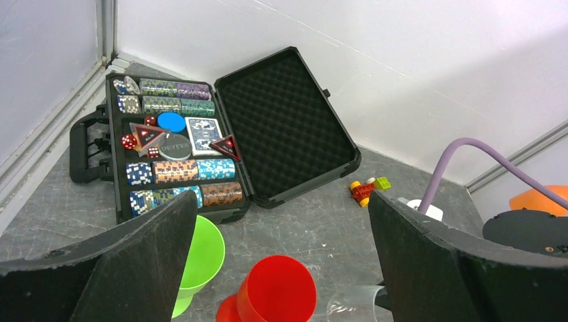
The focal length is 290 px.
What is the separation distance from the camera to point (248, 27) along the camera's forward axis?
65.4 centimetres

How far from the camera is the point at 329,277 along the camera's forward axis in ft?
1.82

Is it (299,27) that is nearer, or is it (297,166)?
(297,166)

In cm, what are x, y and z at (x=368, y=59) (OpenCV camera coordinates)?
(19.5, -25.0, 70.4)

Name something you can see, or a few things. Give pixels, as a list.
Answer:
- green glass (201, 255)
- red glass (274, 295)

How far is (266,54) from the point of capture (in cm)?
69.9

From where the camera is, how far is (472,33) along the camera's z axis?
2.136 ft

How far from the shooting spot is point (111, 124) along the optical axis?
48.8 cm

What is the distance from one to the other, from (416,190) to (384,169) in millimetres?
120

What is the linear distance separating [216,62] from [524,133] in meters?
0.91

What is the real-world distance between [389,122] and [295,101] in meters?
0.36

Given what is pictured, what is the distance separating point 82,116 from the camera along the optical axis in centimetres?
55.8

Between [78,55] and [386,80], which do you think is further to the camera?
[386,80]

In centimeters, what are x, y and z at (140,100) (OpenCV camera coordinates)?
(-28.1, -11.6, 54.7)

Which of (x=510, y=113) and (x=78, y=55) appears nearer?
(x=78, y=55)

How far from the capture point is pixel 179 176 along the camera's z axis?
475mm

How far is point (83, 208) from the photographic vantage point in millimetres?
439

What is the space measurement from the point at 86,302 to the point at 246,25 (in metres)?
0.68
